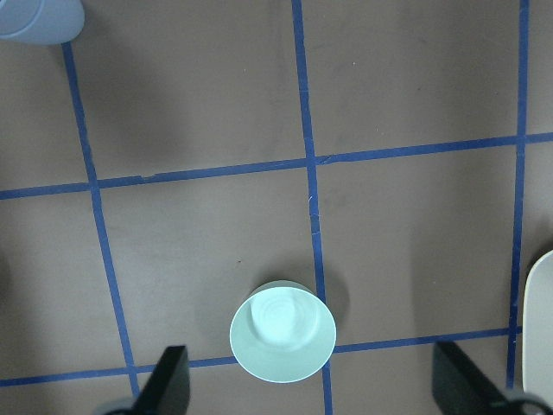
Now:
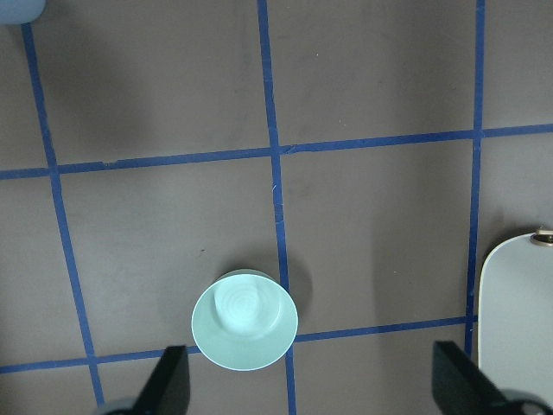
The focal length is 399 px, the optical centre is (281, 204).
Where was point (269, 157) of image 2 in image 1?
[305, 168]
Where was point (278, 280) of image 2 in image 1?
[315, 291]
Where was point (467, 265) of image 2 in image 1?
[511, 276]
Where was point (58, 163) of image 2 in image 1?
[98, 178]
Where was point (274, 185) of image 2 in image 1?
[310, 196]
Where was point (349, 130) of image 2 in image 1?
[387, 139]
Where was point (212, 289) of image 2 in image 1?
[250, 300]
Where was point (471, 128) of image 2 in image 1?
[514, 134]
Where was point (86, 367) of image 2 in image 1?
[126, 376]
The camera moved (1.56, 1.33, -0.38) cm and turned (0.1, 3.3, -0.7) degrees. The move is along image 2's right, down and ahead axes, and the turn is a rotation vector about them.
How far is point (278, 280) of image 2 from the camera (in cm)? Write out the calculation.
Match in image 1: (315, 291)
Lens distortion: small
Without the rotation = (315, 291) rotated by (-0.1, -3.3, 0.7) degrees = (291, 292)
Shift in x = 291 − 278 = 13 px
Pixels from centre = 291 − 281 = 10 px
Depth = (focal length × move right − pixels from centre × move ahead) ÷ shift = (399 × 1.56 − 10 × (-0.38)) ÷ 13 = (622.44 − (-3.8)) ÷ 13 = 626.24 ÷ 13 = 48.2 cm
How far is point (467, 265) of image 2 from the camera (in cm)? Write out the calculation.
Match in image 1: (511, 276)
Lens distortion: small
Without the rotation = (511, 276) rotated by (-0.1, -3.3, 0.7) degrees = (481, 277)
Shift in x = 481 − 467 = 14 px
Pixels from centre = 481 − 281 = 200 px
Depth = (focal length × move right − pixels from centre × move ahead) ÷ shift = (399 × 1.56 − 200 × (-0.38)) ÷ 14 = (622.44 − (-76)) ÷ 14 = 698.44 ÷ 14 = 49.9 cm
